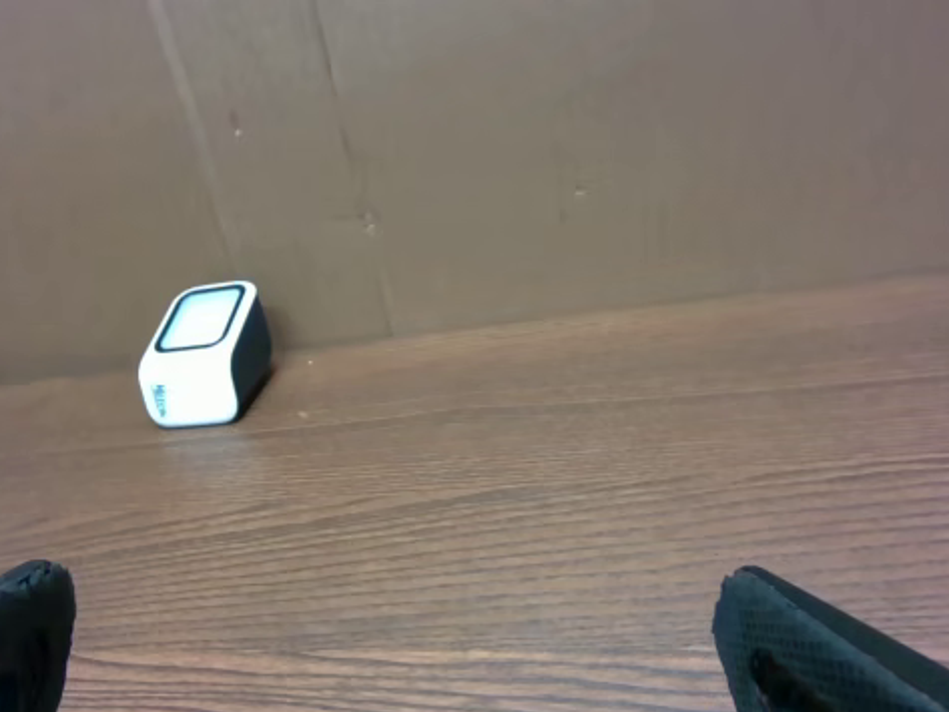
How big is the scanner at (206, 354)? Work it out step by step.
Physical size ≈ 11.8 cm
Edge pixels: (141, 361), (271, 348)
Size in pixels = √((271 - 141)² + (361 - 348)²) = 131 px
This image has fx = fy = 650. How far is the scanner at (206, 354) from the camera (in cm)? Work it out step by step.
Depth = focal length × physical size / size in pixels = 650 × 11.8 / 131 = 58.5 cm
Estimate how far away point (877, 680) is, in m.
0.066
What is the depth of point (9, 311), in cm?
74.5
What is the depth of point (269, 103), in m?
0.584
